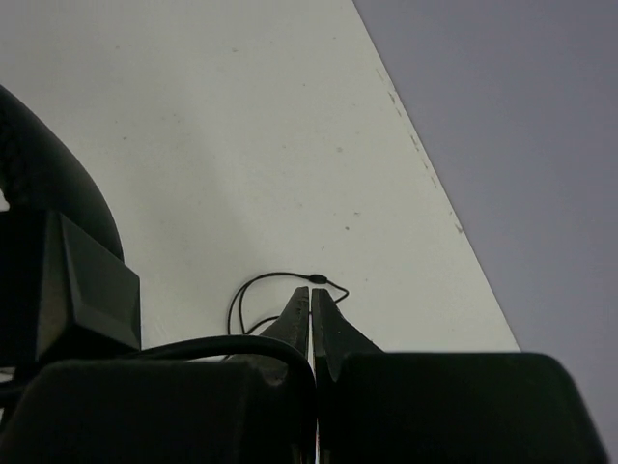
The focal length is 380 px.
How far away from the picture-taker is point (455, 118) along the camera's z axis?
1.775 feet

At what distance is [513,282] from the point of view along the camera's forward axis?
1.882 ft

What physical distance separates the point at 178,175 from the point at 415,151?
0.361 meters

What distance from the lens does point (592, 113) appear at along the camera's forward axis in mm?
417

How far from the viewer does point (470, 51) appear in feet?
1.605

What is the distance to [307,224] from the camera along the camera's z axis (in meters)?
0.461

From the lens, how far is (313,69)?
1.701ft

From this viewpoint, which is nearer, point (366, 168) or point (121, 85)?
point (121, 85)

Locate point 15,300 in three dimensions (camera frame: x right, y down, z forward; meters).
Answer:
(-0.045, 0.010, 0.057)

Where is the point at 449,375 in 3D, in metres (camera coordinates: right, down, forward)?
(0.012, 0.012, 0.033)

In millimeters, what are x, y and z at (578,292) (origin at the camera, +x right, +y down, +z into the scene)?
(357, 78, 506)

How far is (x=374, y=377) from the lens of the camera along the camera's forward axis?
0.107 feet

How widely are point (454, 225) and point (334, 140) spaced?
0.781 ft

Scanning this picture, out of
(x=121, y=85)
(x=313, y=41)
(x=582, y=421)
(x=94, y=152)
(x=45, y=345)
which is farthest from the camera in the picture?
(x=313, y=41)

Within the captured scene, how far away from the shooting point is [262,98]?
467 mm

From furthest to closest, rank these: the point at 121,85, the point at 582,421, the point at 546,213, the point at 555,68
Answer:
the point at 546,213
the point at 555,68
the point at 121,85
the point at 582,421

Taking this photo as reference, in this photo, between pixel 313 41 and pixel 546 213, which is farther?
pixel 313 41

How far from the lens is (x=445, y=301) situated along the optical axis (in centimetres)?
55.0

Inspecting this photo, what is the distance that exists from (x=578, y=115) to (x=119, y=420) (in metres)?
0.530

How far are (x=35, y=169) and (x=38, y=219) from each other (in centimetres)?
1.4

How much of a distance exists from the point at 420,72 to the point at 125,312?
57.4 cm

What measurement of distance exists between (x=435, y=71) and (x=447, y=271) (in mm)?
289

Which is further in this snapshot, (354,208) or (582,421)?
(354,208)
